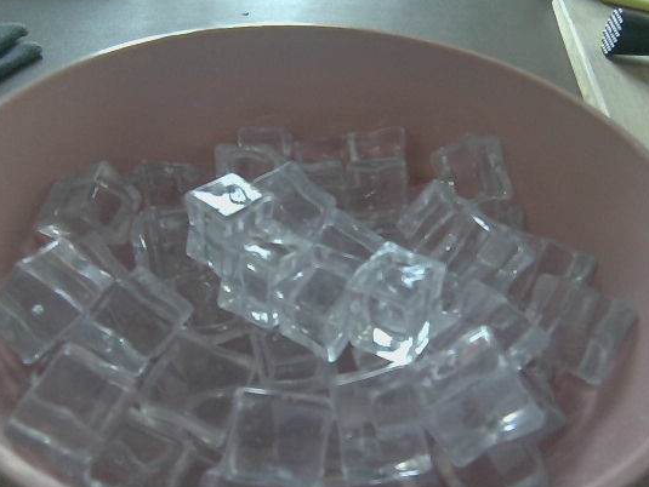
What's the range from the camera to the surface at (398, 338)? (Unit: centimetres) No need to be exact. 16
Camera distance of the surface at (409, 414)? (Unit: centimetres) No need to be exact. 14
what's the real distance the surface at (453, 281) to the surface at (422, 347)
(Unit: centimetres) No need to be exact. 3
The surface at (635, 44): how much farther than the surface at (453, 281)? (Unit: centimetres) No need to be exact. 24
